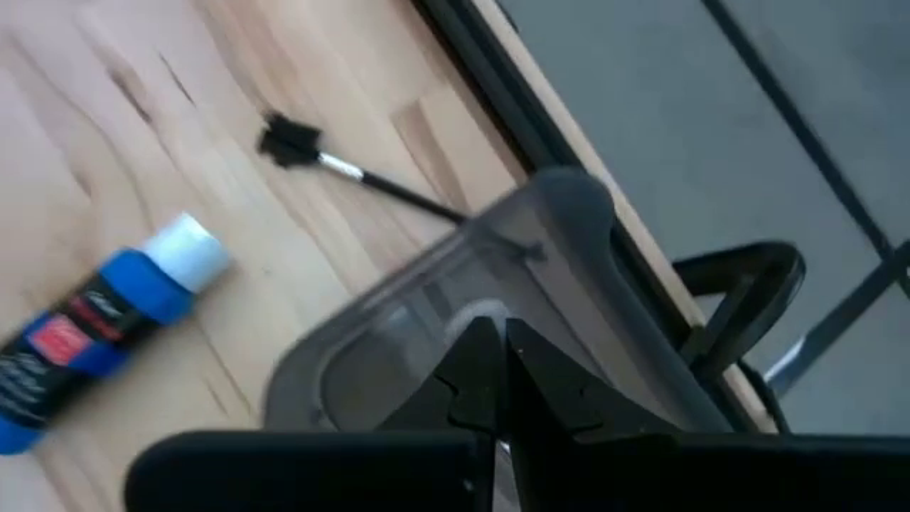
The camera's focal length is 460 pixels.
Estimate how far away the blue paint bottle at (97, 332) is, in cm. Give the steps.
Actual size ≈ 3.0 cm
Edges: (67, 297), (123, 362)
Apparent size = √((123 - 67)² + (362 - 297)²) = 86 px
Depth = focal length × actual size / apparent size = 460 × 3.0 / 86 = 16.0 cm
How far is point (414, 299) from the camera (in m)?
0.225
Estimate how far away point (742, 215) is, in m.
1.392
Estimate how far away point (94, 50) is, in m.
0.209
